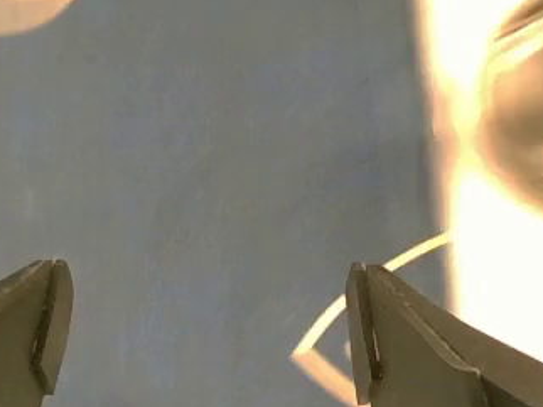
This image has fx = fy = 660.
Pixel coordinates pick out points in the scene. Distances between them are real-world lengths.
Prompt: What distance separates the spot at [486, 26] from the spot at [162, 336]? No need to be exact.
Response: 20 cm

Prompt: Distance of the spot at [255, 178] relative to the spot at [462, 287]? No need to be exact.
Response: 10 cm

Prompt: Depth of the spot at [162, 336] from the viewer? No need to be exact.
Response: 33 cm

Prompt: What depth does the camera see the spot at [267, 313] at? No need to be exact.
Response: 31 cm

